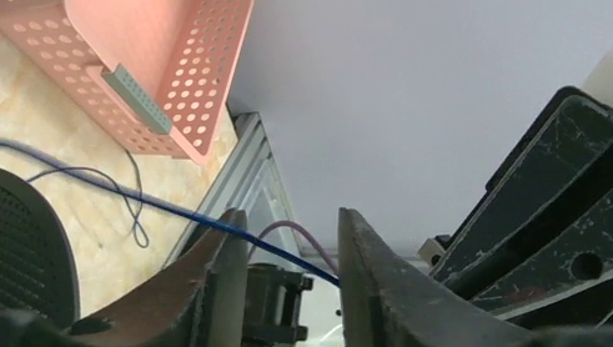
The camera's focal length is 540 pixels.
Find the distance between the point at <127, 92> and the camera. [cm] 39.8 centimeters.
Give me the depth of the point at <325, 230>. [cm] 92.7 centimeters.
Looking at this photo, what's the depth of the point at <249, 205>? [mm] 765 millimeters.
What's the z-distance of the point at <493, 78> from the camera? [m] 0.670 meters.
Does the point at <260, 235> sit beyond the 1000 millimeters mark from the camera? Nope.
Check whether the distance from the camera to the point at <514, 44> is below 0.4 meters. Nope.
